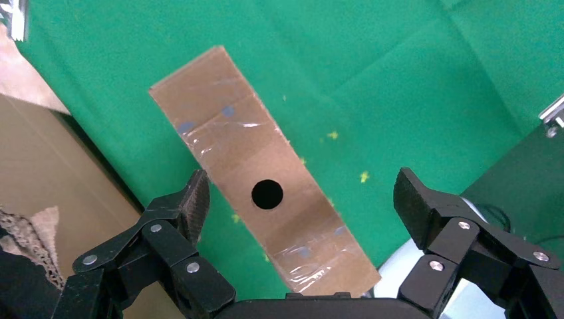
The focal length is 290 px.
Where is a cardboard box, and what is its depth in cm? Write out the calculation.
Location: (206, 99)
Edges: (232, 207), (299, 160)
Apparent size = √((299 - 232)² + (207 - 160)²) = 82 px
Physical size ≈ 4.9 cm
Distance from the camera = focal length × physical size / apparent size = 290 × 4.9 / 82 = 17.3 cm
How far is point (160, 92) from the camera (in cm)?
16.2
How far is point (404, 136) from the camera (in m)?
0.468
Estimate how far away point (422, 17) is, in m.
0.465
